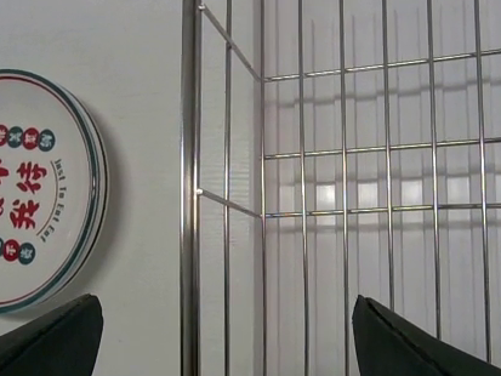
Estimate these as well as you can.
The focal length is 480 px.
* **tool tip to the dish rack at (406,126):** 8.7 in
